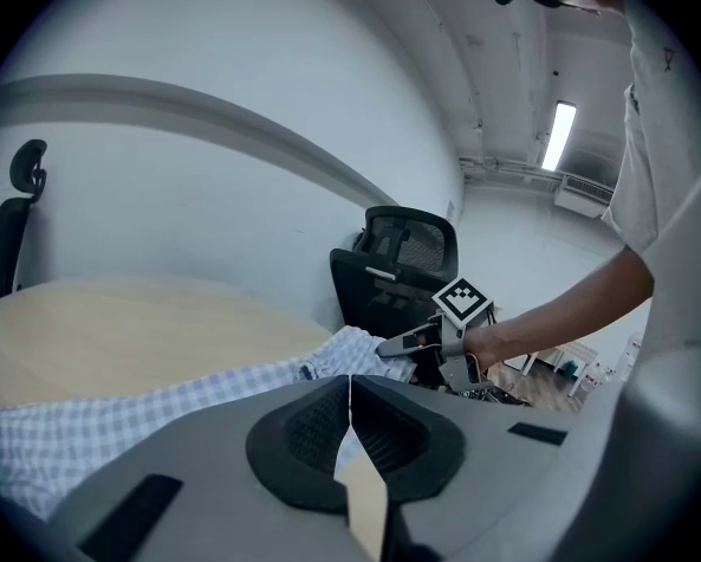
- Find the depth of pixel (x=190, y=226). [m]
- 0.672 meters
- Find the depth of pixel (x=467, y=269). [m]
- 3.203 meters
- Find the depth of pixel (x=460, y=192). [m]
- 3.047 meters
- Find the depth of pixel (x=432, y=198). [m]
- 2.145 meters
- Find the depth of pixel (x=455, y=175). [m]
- 2.662 meters
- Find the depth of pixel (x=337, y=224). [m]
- 1.348 meters
